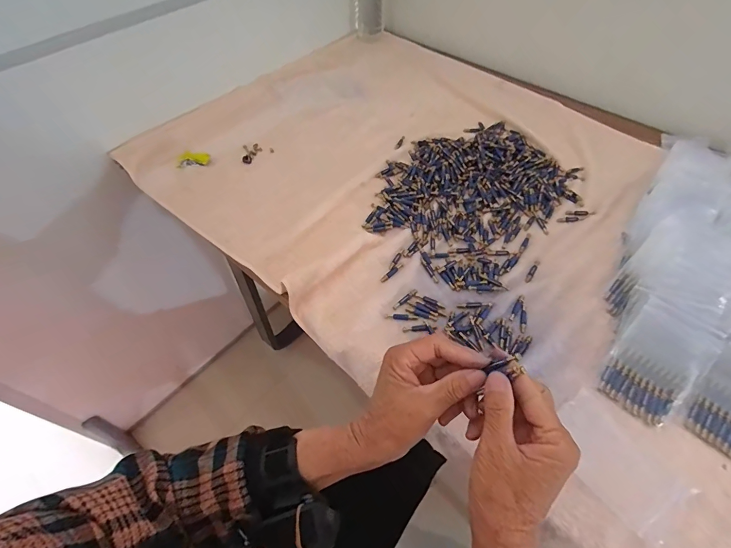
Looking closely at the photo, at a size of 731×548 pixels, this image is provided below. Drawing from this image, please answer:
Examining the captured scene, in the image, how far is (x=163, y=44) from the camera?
25.89 inches

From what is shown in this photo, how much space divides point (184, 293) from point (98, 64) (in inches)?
19.98

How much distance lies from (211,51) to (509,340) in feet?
2.45

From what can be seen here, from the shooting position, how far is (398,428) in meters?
0.29

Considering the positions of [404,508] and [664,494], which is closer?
[664,494]

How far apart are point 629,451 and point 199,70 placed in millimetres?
900

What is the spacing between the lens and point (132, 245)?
2.543ft

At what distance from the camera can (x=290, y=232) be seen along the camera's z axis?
534mm

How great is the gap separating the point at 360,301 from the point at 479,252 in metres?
0.18

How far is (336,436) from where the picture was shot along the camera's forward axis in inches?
11.99

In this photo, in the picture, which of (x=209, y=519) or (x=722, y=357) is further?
(x=722, y=357)

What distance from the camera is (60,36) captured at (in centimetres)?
53.6

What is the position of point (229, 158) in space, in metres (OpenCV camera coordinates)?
(-0.232, -0.197, 0.645)

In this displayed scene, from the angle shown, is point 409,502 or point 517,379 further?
point 409,502

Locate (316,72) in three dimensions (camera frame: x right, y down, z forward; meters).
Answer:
(-0.107, -0.437, 0.821)

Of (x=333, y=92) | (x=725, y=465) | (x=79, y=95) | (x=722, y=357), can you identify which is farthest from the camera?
(x=333, y=92)

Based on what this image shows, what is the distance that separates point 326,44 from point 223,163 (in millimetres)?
458

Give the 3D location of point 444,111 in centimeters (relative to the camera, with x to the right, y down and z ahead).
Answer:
(15.1, -31.0, 72.7)

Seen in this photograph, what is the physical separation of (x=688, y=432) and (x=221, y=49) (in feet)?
3.04

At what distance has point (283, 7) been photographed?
767 millimetres

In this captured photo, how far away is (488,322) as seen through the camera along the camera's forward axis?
1.489 feet

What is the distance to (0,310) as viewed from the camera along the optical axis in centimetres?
72.3

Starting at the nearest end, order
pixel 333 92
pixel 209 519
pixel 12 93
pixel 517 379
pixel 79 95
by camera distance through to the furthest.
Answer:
pixel 517 379 < pixel 209 519 < pixel 12 93 < pixel 79 95 < pixel 333 92
